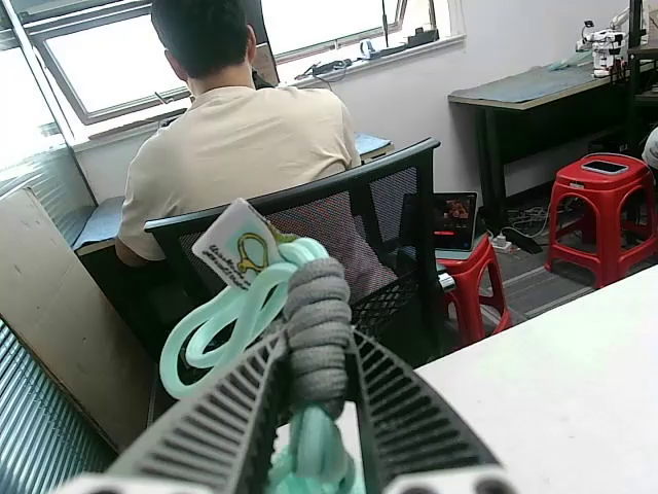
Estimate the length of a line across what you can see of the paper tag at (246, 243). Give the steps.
Actual span ≈ 2.7 cm
Edge pixels: (218, 274), (267, 221)
Span in the image = √((267 − 218)² + (274 − 221)²) = 72 px
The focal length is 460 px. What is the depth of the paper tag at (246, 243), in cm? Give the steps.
Depth = focal length × actual span ÷ span in the image = 460 × 2.7 ÷ 72 = 17.2 cm
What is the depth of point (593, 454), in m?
0.434
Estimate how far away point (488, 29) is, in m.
2.249
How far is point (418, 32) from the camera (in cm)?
225.2
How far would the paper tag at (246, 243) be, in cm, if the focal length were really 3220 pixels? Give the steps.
Depth = focal length × actual span ÷ span in the image = 3220 × 2.7 ÷ 72 = 120.8 cm
